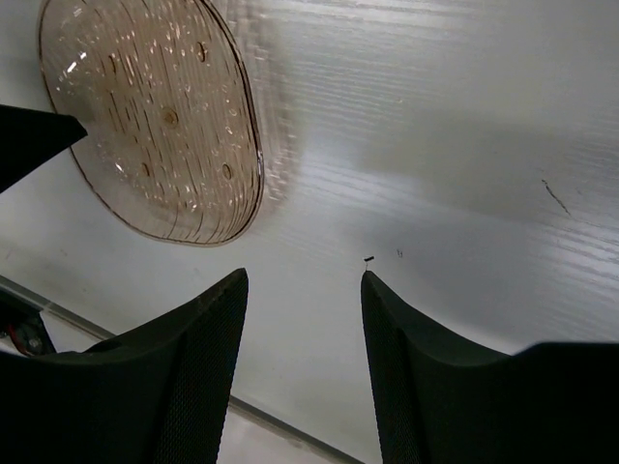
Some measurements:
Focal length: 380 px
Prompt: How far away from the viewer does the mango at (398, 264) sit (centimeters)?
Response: I can't answer that: there isn't a mango in the photo.

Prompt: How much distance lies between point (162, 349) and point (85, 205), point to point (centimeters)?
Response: Measured in 3D, the distance from point (162, 349) to point (85, 205) is 26.5 cm.

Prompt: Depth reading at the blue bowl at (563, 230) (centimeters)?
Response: I can't see the blue bowl here.

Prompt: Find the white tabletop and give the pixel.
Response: (455, 145)

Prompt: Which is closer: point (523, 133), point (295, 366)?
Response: Of point (523, 133) and point (295, 366), the one in front from the camera's view is point (523, 133).

